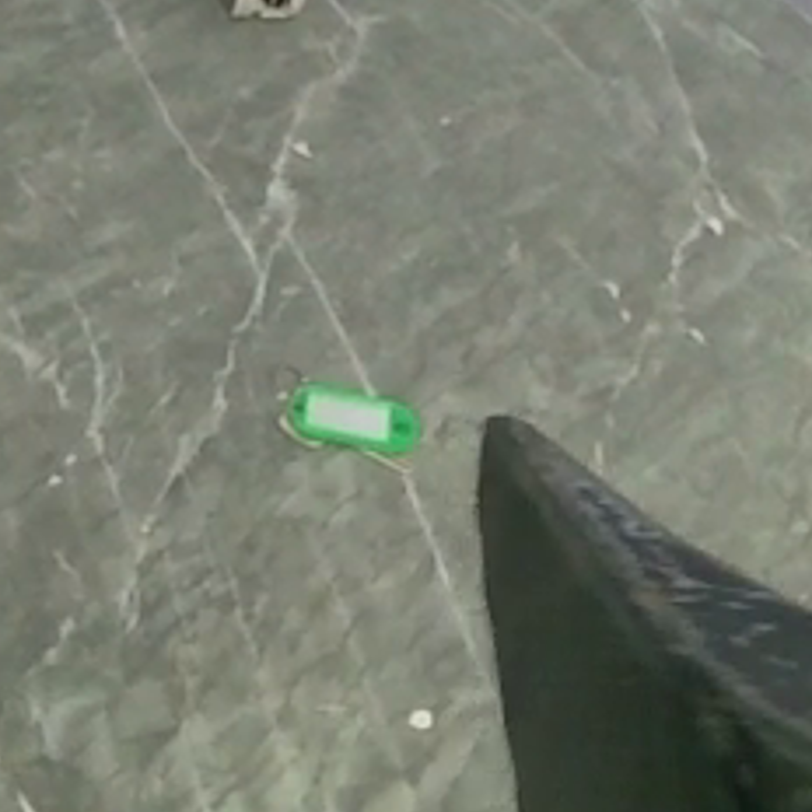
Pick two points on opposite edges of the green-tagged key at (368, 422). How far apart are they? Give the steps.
Physical size ≈ 4.9 cm
Opposite edges: (287, 406), (417, 433)
Apparent size = √((417 - 287)² + (433 - 406)²) = 133 px
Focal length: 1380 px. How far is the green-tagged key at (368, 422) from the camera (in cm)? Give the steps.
Depth = focal length · physical size / apparent size = 1380 · 4.9 / 133 = 50.8 cm
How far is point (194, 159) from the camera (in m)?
0.592
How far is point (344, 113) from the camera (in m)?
0.633
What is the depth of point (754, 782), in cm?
7.1
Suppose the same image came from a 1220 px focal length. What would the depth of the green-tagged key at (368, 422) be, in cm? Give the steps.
Depth = focal length · physical size / apparent size = 1220 · 4.9 / 133 = 44.9 cm
